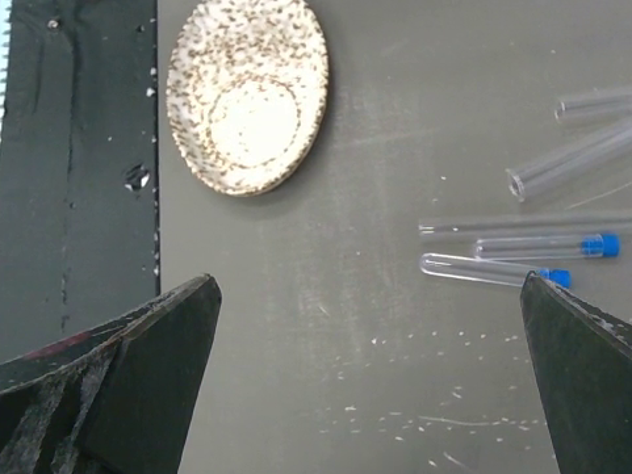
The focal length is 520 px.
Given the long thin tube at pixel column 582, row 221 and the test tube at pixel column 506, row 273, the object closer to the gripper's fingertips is the test tube.
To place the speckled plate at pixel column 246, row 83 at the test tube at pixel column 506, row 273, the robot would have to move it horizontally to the right in the image.
